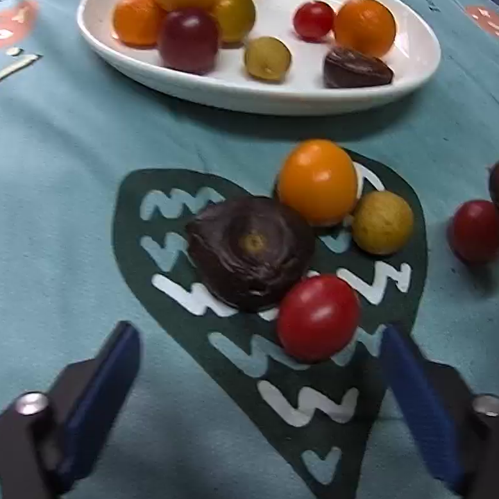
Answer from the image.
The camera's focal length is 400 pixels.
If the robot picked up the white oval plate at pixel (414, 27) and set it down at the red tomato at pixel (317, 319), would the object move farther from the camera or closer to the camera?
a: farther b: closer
b
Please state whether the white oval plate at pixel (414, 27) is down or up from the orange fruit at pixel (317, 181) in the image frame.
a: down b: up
b
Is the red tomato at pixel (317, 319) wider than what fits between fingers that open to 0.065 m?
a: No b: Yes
a
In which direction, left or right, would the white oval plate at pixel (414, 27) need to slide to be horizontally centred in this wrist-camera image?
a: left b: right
a
